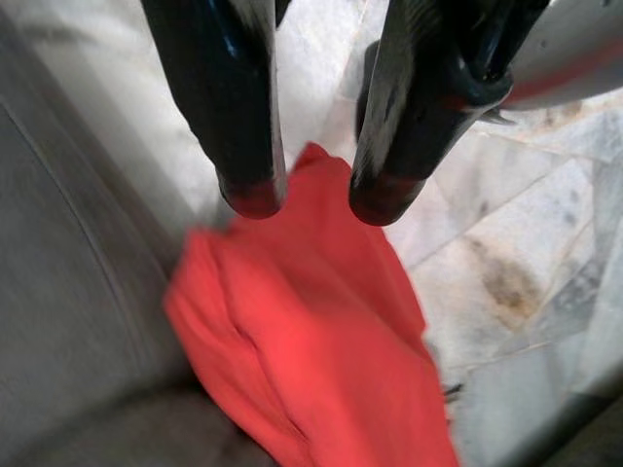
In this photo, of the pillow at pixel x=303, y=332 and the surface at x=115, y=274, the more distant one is the surface at x=115, y=274.
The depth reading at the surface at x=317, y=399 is 189mm.
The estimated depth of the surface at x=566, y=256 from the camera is 842mm.
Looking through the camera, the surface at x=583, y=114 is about 809mm away.
